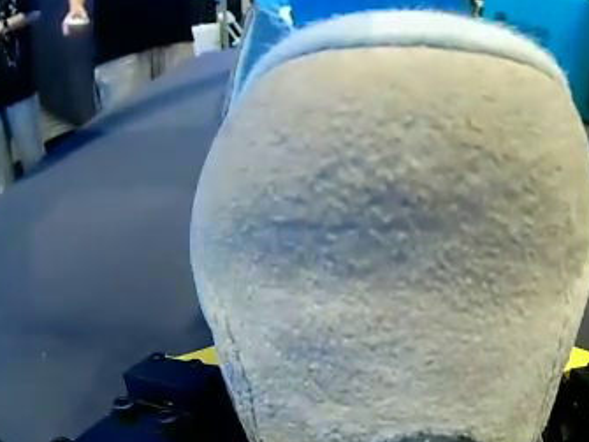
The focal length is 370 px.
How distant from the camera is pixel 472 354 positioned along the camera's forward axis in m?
0.051

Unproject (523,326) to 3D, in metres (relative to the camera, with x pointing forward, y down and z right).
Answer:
(0.050, 0.018, 0.036)

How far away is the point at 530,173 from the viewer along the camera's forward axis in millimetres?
45

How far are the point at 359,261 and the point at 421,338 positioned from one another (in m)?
0.015

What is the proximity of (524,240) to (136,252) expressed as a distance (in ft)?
0.712

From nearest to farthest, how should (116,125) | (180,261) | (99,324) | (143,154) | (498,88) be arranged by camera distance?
(498,88) → (99,324) → (180,261) → (143,154) → (116,125)

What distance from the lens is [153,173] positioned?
30.5 cm

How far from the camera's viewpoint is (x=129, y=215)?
254 millimetres

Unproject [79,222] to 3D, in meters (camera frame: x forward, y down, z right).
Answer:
(0.257, 0.003, -0.172)

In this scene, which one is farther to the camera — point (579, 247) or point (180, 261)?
point (180, 261)

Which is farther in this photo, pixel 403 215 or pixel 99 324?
pixel 99 324

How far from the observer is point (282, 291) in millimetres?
57

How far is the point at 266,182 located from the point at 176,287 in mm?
150

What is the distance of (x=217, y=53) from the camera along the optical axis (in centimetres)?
82.7

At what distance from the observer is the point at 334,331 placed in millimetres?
55

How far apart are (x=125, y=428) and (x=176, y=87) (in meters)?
0.602

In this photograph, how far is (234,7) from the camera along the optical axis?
3994 mm

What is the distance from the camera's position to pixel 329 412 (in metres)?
0.057

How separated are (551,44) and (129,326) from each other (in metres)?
0.476

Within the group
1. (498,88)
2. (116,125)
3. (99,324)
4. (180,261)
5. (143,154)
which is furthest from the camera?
(116,125)

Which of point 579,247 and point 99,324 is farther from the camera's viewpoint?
point 99,324

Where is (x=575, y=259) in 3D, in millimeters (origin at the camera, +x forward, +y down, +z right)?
(48, 7, 46)

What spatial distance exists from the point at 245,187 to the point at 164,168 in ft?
0.918
